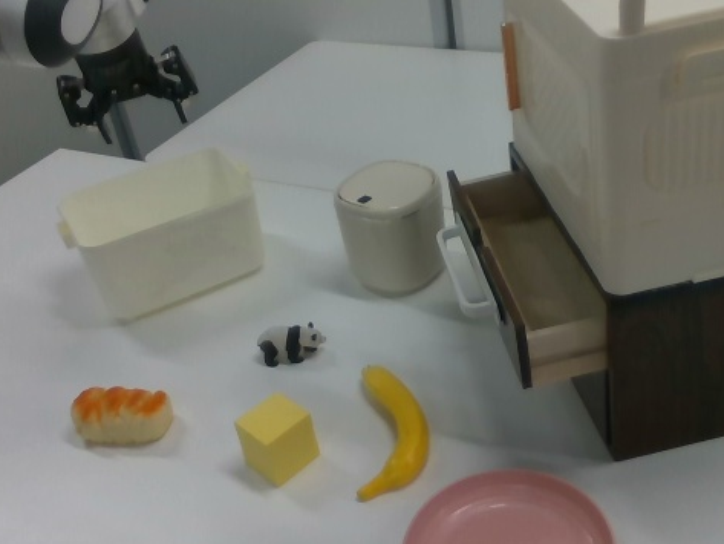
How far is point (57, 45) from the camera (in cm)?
85.9
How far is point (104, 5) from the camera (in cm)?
94.6
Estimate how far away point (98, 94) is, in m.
1.071
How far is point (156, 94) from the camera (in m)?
1.091
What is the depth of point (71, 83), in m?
1.059
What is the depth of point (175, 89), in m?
1.114
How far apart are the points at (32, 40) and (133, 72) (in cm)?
19.6
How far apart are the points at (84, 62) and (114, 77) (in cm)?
3.4
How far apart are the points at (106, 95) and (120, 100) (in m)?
0.025
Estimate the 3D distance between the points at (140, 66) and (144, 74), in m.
0.030
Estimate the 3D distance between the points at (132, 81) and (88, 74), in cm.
5.4
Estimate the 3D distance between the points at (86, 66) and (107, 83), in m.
0.029
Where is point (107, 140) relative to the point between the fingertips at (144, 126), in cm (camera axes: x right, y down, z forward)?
-4.0, 1.9, -1.7
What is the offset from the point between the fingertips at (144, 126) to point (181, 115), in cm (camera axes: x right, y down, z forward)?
4.8, -1.2, -1.1
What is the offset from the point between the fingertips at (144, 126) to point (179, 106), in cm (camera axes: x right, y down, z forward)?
4.8, -2.2, -1.8
